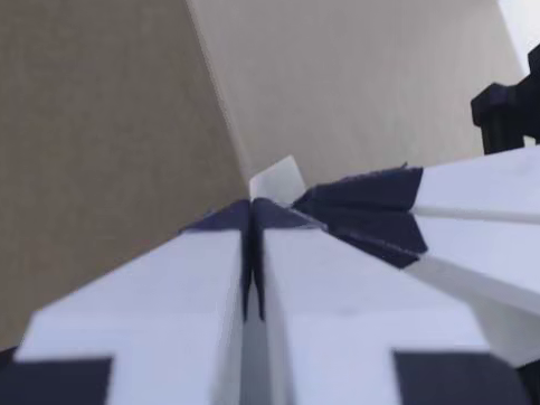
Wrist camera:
Input: What distance is the box @ [84, 85] from the camera at?
Output: 19.2 centimetres
Input: Does the surface at [469, 46] appear deeper in the image than the surface at [178, 45]? Return a boolean.
Output: true
Input: Has the surface at [22, 39] got more than 50 centimetres of space between it and the camera? Return a boolean.
Output: false
Input: Distance from the surface at [84, 279] to the box @ [84, 85]?
Output: 5.4 centimetres
Input: Find the distance between the surface at [84, 279] and the camera.
Output: 20.0 centimetres
Input: Depth difference? the surface at [443, 18] vs. the surface at [136, 239].
Output: 17.5 centimetres
